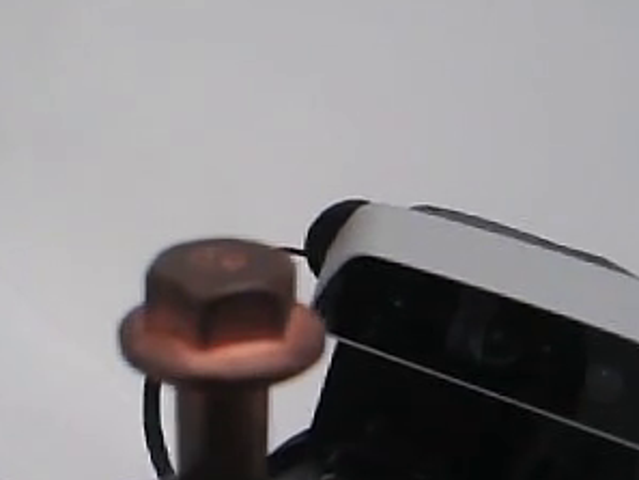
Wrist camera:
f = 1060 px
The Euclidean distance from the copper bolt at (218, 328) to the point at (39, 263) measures 28.5 inches.
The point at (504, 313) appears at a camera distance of 8.3 inches.
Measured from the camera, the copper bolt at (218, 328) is 3.8 inches away.
